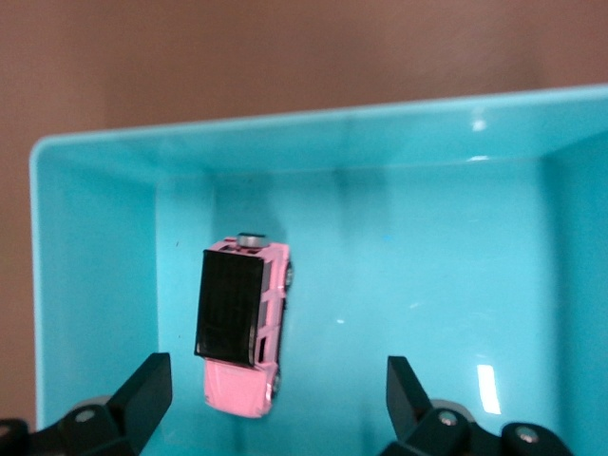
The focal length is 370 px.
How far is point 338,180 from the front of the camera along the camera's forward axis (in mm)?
262

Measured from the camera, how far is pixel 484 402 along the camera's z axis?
243 mm

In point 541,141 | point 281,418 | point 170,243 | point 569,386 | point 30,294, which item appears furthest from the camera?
point 30,294

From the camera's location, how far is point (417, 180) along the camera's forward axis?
0.820ft

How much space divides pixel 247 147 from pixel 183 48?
136 mm

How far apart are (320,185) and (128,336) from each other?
176mm

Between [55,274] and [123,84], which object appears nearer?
[55,274]

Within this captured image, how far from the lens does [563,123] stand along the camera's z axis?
18.3 centimetres

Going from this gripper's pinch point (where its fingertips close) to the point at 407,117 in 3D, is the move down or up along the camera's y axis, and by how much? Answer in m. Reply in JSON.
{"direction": "up", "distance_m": 0.114}

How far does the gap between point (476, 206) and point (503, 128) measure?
6.5 centimetres

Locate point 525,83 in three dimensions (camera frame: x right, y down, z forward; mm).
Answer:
(142, -95, 236)

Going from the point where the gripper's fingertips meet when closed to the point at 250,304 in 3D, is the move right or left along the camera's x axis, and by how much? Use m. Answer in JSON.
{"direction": "left", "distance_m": 0.022}

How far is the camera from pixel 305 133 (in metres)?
0.197

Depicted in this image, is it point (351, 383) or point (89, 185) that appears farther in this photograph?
point (351, 383)

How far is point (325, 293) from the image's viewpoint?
0.870ft

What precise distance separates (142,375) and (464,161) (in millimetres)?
221

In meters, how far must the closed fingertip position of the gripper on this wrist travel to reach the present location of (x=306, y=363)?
0.112

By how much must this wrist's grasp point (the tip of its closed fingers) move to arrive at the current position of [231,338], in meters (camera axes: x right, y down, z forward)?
(-0.034, 0.005, 0.055)

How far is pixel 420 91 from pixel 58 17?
317mm

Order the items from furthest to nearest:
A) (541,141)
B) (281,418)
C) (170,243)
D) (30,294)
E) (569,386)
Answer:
(30,294), (170,243), (281,418), (569,386), (541,141)

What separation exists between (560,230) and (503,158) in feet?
0.189

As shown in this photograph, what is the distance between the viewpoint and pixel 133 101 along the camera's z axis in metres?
0.303

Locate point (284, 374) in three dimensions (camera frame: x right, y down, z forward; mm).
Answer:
(-16, 108, 272)

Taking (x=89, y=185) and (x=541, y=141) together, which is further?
(x=89, y=185)

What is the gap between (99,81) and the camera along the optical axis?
31.1 cm

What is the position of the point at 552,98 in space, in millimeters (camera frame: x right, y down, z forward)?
(106, -57, 157)

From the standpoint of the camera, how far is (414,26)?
0.252m
